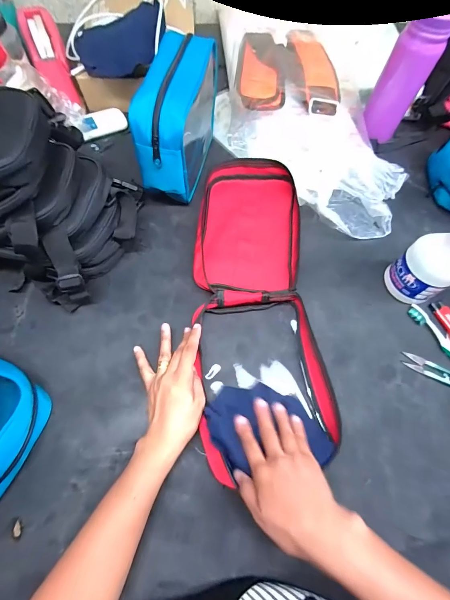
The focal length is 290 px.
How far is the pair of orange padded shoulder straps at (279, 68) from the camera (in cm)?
57.6
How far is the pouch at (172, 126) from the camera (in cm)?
50.4
